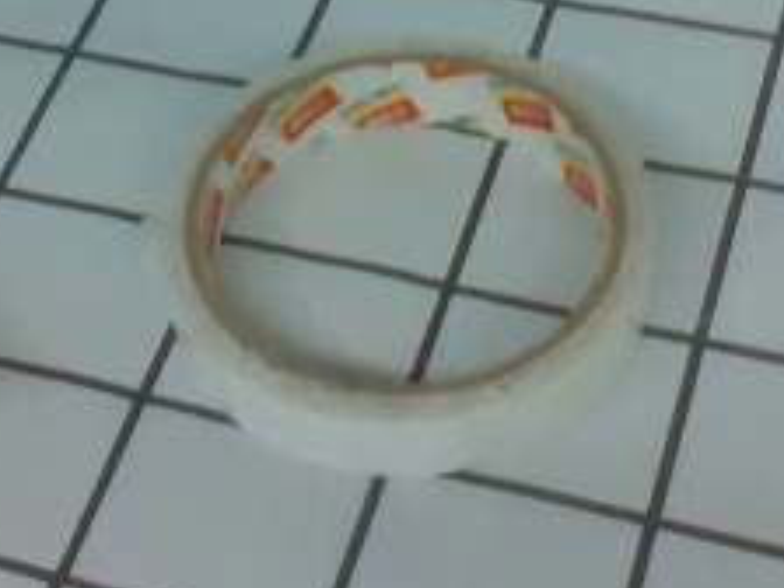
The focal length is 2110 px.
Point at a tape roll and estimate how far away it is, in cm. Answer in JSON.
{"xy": [355, 421], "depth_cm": 37.4}
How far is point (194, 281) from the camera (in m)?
0.397
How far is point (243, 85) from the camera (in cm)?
45.1
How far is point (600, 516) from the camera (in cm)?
37.6
